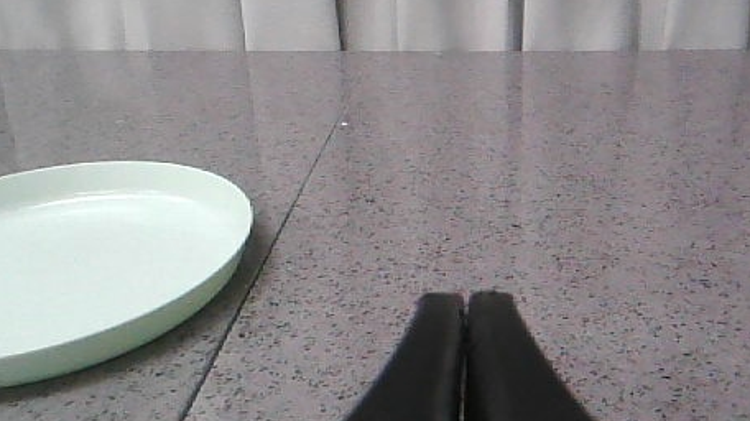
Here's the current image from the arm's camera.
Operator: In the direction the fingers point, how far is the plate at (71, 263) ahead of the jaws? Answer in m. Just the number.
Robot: 0.238
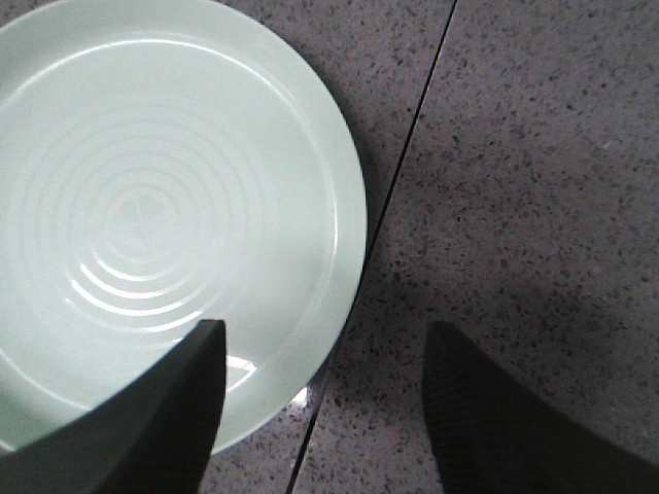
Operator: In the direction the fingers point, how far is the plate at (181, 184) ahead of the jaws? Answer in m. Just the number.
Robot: 0.106
